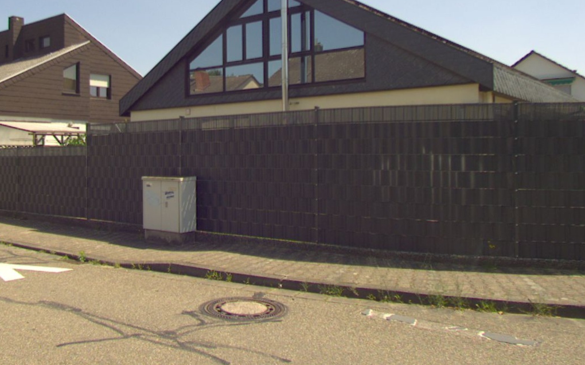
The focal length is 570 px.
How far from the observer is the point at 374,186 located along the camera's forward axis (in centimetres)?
768

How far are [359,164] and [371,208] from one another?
566 millimetres

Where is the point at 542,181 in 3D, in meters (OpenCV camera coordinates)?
(2.85, -0.04, 7.41)

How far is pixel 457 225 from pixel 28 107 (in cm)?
2052

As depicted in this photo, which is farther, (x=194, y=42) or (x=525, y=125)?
(x=194, y=42)

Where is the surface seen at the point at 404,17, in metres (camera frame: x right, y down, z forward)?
(2.62, -3.86, 14.24)

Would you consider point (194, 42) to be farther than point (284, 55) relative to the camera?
Yes

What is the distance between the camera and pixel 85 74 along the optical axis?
25376 mm

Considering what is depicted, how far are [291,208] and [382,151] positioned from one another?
151 centimetres

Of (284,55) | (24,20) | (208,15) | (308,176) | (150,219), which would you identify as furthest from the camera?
(24,20)

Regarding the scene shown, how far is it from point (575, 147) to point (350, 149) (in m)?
2.51

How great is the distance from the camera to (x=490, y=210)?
7.43m

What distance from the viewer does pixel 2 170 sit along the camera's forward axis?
12325 mm

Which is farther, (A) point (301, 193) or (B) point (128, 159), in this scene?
(B) point (128, 159)

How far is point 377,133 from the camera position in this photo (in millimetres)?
7599

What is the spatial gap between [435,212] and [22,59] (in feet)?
78.3

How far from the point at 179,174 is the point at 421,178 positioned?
351 centimetres

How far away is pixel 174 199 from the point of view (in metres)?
8.79

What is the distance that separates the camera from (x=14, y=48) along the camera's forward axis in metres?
27.5

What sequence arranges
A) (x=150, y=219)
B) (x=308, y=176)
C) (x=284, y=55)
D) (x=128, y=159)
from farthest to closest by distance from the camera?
(x=284, y=55)
(x=128, y=159)
(x=150, y=219)
(x=308, y=176)

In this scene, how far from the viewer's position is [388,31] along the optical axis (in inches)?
567

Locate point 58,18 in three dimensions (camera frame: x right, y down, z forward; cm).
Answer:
(-1132, -776, 2593)

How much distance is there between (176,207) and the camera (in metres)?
8.79
